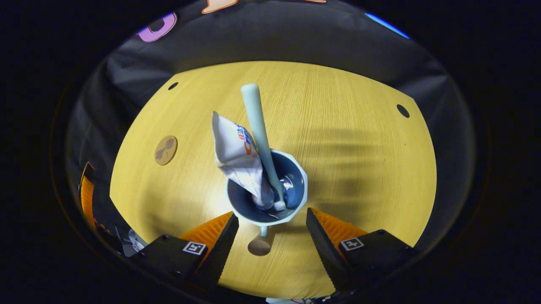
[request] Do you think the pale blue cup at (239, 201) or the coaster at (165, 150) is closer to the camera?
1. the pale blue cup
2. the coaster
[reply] 1
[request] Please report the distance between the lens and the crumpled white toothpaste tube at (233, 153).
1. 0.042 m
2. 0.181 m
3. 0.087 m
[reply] 3
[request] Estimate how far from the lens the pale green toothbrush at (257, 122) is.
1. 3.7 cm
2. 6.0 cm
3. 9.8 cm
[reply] 3
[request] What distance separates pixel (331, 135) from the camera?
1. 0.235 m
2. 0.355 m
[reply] 1
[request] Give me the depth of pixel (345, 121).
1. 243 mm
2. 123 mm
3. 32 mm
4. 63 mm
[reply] 1
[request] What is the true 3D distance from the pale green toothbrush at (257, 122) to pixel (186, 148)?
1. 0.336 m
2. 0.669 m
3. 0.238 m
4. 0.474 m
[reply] 3
